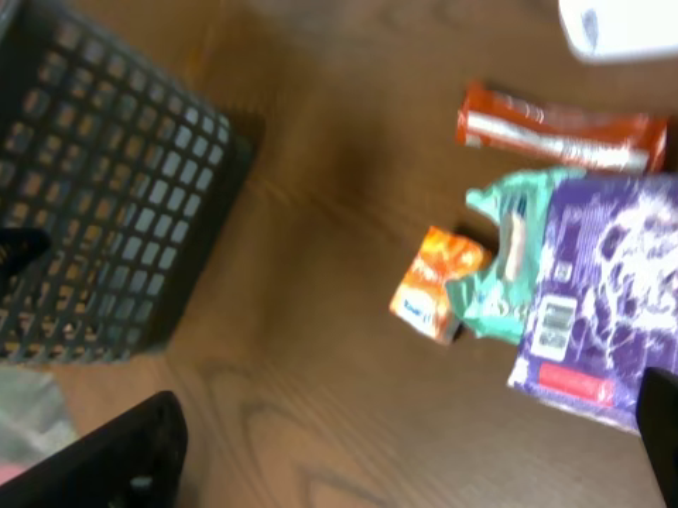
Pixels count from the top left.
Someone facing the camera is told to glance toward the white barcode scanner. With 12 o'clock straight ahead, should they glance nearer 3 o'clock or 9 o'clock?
9 o'clock

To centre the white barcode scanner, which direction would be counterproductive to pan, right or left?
left

